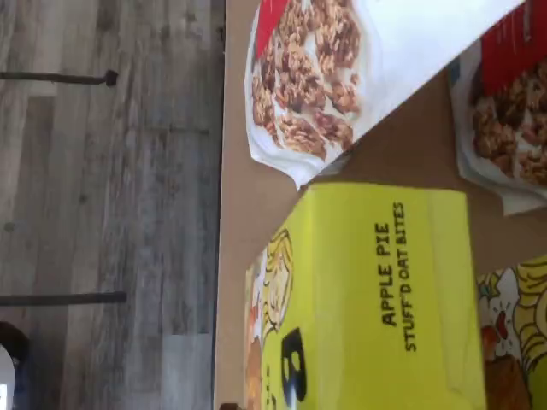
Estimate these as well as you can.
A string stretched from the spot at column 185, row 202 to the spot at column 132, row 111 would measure 231 mm.
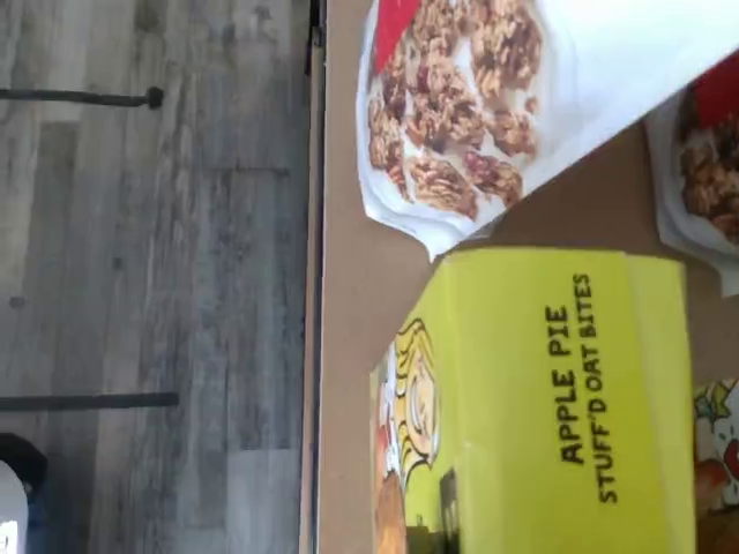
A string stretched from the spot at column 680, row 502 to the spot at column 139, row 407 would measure 927 mm.
